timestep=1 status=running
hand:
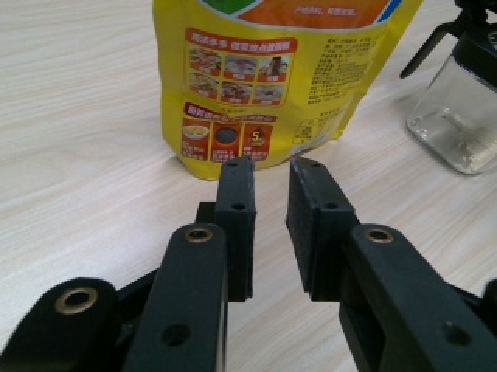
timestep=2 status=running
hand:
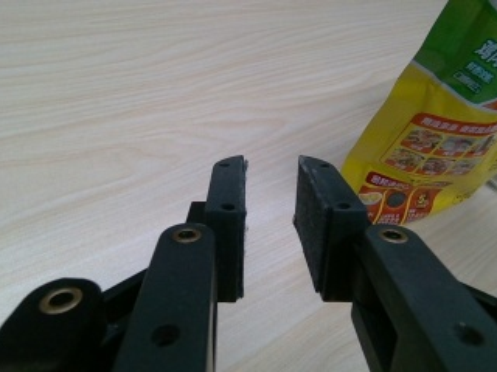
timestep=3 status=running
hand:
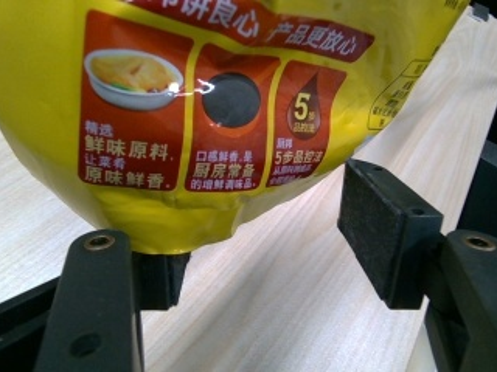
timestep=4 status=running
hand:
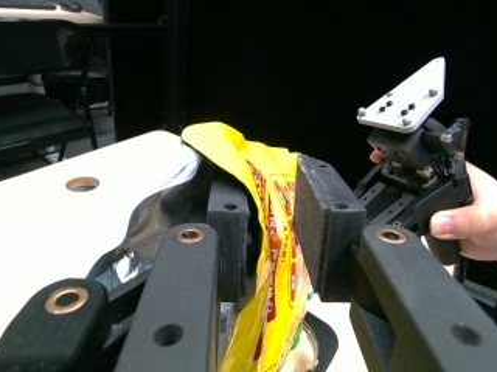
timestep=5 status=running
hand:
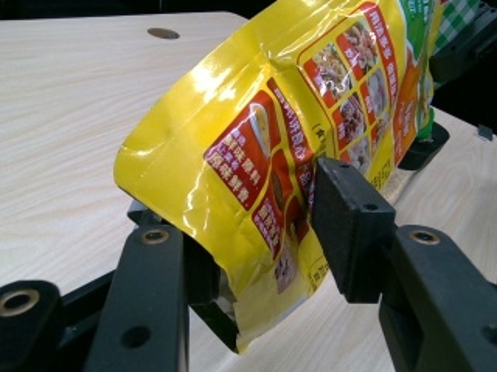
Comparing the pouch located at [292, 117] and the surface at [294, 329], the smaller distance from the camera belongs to the pouch located at [292, 117].
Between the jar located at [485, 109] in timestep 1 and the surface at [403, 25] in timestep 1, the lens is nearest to the surface at [403, 25] in timestep 1.
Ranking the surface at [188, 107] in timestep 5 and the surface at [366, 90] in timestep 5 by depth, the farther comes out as the surface at [366, 90] in timestep 5.
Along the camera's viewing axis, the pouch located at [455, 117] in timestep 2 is 0.157 m out.
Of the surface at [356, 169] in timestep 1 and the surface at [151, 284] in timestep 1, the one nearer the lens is the surface at [151, 284] in timestep 1.
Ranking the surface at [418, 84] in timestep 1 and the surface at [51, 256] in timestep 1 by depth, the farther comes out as the surface at [418, 84] in timestep 1.
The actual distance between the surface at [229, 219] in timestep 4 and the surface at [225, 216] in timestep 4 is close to 0.001 m.
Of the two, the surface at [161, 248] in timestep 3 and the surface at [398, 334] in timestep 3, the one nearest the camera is the surface at [161, 248] in timestep 3.
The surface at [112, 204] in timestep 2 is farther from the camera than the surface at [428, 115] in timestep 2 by 0.033 m.
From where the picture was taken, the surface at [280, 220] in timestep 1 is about 0.202 m away.
